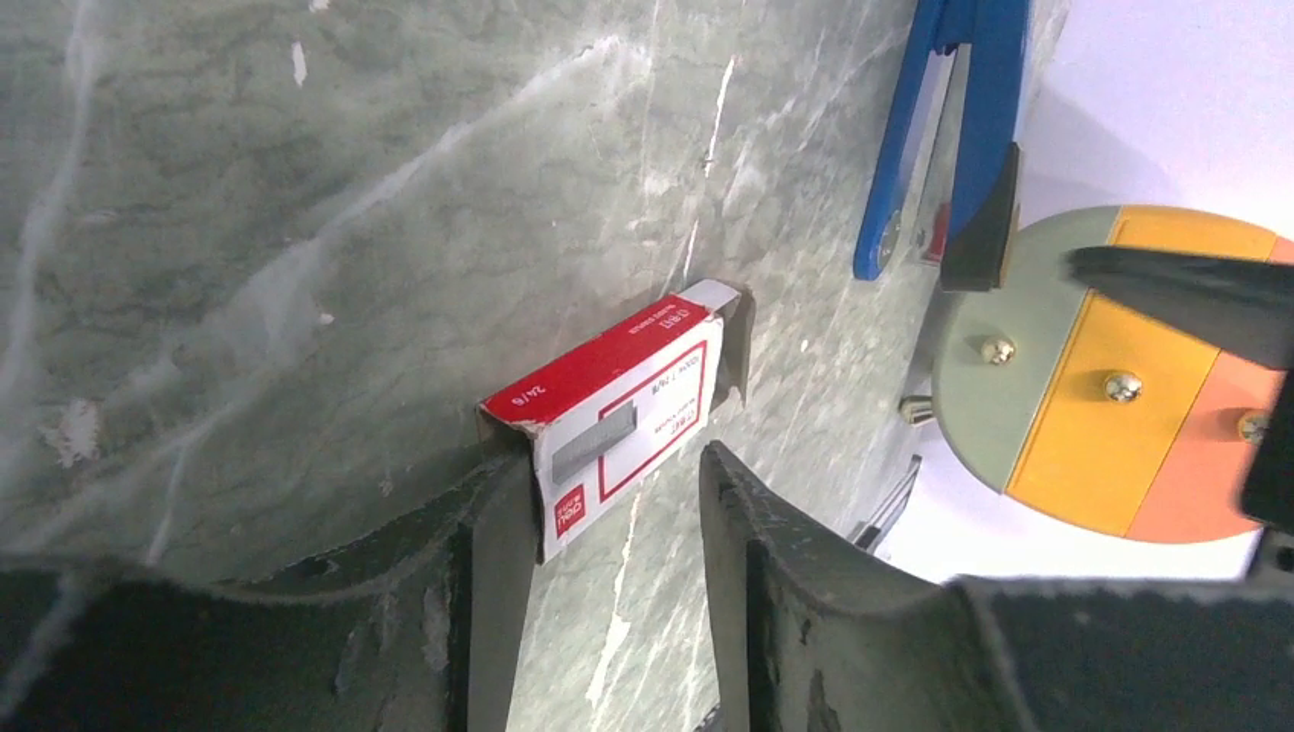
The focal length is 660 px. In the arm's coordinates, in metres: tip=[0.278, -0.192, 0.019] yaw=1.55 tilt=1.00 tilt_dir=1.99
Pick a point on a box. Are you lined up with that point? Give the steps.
Box: pixel (612, 404)
Spot straight below the gripper: (608, 442)
Gap right in the picture ≈ 0.002 m
Gap up in the picture ≈ 0.009 m
Picture right, in the arm's axes = (cos(yaw), sin(yaw)) = (cos(1.55), sin(1.55)) = (0.021, 1.000)
Picture up, in the arm's axes = (-sin(yaw), cos(yaw)) = (-1.000, 0.021)
Move = gap right * picture right + gap up * picture up = 0.002 * (0.021, 1.000) + 0.009 * (-1.000, 0.021) = (-0.009, 0.002) m
Goal = tip + move = (0.278, -0.192) + (-0.009, 0.002) = (0.269, -0.190) m
Distance to move = sqrt((-0.009)^2 + 0.002^2) = 0.009 m
Lined up (within 0.02 m)? 0.009 < 0.02, so yes
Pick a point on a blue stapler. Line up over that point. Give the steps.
Blue stapler: pixel (968, 38)
Spot straight below the gripper: (608, 442)
Gap right in the picture ≈ 0.222 m
Gap up in the picture ≈ 0.075 m
Picture right, in the arm's axes = (cos(yaw), sin(yaw)) = (cos(1.55), sin(1.55)) = (0.021, 1.000)
Picture up, in the arm's axes = (-sin(yaw), cos(yaw)) = (-1.000, 0.021)
Move = gap right * picture right + gap up * picture up = 0.222 * (0.021, 1.000) + 0.075 * (-1.000, 0.021) = (-0.070, 0.224) m
Goal = tip + move = (0.278, -0.192) + (-0.070, 0.224) = (0.208, 0.032) m
Distance to move = sqrt((-0.070)^2 + 0.224^2) = 0.235 m
Lined up to begin with (within 0.02 m)? 0.235 >= 0.02, so no
